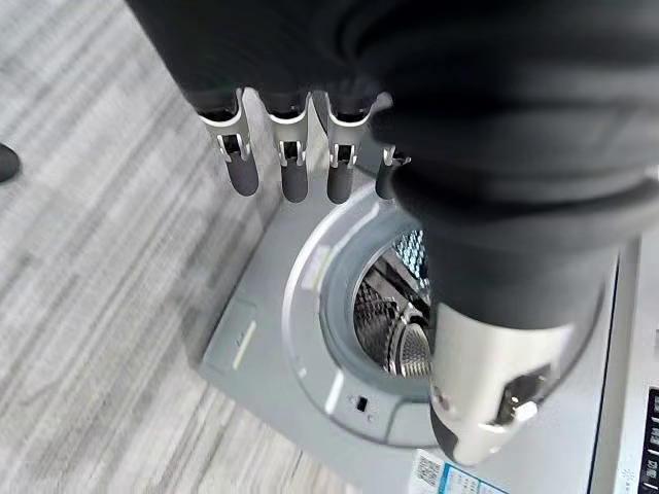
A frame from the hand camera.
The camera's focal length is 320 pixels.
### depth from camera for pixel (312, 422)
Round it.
0.47 m

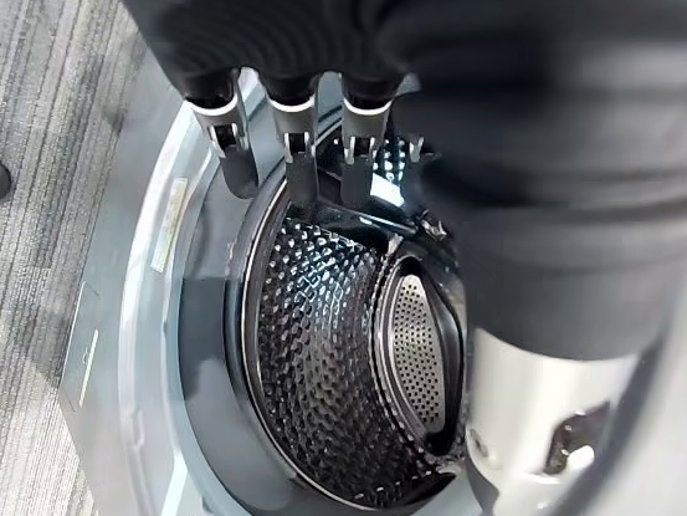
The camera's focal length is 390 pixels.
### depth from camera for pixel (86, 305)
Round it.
0.51 m

